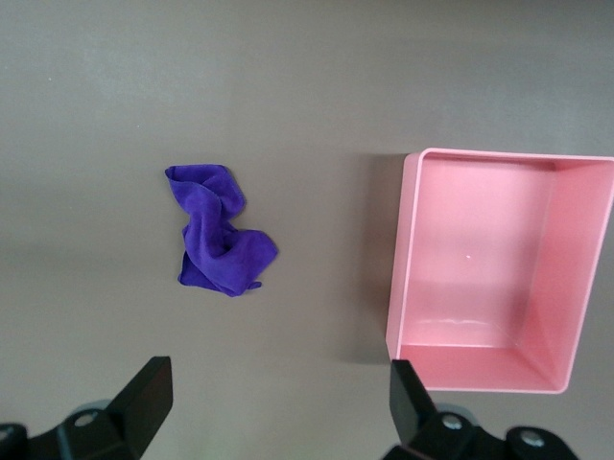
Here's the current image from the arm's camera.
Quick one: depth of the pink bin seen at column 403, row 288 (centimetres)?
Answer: 47.7cm.
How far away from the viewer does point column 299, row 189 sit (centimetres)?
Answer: 53.5cm.
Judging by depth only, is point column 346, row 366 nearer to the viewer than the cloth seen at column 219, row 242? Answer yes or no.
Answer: No.
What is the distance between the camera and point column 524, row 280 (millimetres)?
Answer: 567mm.
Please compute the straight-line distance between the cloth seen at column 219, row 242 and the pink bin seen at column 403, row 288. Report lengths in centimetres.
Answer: 25.5cm.
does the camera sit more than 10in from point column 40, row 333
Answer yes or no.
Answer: Yes.
